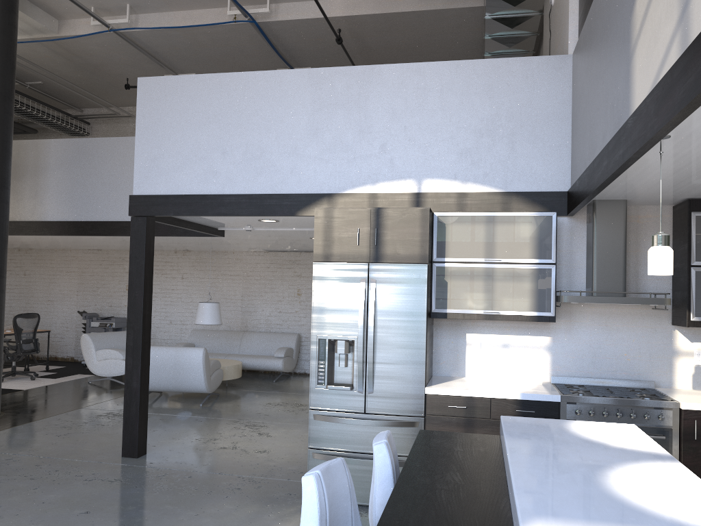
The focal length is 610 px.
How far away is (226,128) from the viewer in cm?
544

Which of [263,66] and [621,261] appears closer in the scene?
[621,261]

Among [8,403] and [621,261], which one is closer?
[621,261]

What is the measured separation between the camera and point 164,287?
11949mm

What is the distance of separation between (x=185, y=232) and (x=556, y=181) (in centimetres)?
466

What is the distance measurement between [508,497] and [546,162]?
3407 millimetres

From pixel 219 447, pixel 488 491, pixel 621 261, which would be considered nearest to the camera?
pixel 488 491

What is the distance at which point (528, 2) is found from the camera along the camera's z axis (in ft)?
22.8

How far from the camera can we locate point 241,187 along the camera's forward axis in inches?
212

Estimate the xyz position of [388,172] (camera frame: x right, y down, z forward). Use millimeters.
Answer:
(320, -844, 5116)

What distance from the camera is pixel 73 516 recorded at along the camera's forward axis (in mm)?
4065

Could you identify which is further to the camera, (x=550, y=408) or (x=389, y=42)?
(x=389, y=42)

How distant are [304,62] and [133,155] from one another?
3.29 metres

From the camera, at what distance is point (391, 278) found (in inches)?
173

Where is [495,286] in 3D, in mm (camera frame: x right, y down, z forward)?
(1089, 107, 4566)

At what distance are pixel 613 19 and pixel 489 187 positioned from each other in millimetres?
1771

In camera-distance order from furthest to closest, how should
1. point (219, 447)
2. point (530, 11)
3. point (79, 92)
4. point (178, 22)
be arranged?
point (79, 92)
point (178, 22)
point (530, 11)
point (219, 447)

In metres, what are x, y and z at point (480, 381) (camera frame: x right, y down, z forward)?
(1.01, 0.85, 4.69)

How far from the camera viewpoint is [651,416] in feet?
13.2

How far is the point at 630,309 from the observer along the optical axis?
469 cm

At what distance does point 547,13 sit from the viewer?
21.4 ft

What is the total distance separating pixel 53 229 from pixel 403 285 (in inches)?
225

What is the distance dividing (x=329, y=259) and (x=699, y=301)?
2644 mm
